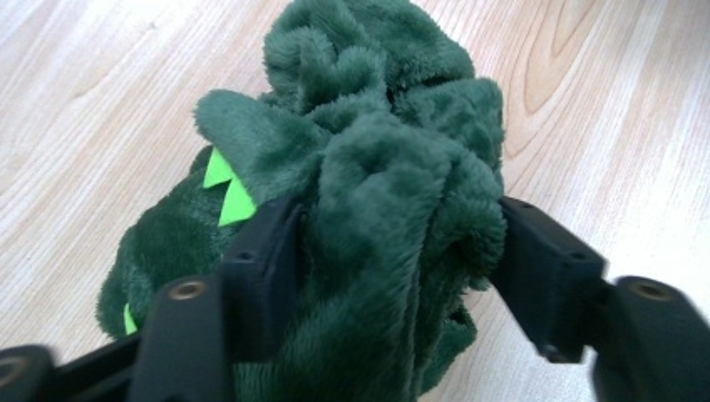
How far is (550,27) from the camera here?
0.668 ft

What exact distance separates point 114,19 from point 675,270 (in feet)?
1.069

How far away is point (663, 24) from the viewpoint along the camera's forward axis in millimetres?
203

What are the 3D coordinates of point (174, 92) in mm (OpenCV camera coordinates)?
(-98, -59, 197)

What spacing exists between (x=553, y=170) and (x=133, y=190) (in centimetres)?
21.6

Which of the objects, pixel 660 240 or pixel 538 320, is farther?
pixel 660 240

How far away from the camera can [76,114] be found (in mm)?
195

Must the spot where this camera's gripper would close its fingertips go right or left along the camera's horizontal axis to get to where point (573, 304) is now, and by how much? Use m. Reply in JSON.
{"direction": "right", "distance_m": 0.033}

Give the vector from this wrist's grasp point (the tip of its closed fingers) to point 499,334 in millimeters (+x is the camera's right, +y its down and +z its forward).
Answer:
(58, 54, 55)

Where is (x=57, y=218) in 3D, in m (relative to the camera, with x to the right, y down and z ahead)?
(-0.151, 0.009, 0.183)

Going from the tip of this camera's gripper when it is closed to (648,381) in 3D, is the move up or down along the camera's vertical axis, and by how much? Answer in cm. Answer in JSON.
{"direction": "down", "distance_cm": 1.7}

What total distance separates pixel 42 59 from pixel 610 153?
12.31 inches

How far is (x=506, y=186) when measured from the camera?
0.602 feet

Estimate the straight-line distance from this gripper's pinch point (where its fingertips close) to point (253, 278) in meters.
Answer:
0.055

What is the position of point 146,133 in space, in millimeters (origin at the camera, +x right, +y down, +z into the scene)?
(-111, -36, 192)

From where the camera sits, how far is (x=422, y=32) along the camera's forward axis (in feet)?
0.357

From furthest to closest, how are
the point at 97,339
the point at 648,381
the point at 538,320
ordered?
the point at 97,339
the point at 538,320
the point at 648,381

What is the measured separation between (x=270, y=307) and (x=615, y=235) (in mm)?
181

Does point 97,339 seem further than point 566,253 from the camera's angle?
Yes

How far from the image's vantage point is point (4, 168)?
18.9 cm

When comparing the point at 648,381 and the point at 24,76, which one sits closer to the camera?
the point at 648,381

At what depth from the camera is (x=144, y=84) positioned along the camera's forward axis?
19.8cm

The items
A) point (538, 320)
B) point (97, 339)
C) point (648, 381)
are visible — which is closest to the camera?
point (648, 381)

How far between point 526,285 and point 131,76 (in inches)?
8.62

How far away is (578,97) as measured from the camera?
19.4 cm

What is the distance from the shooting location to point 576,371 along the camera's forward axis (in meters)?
0.164
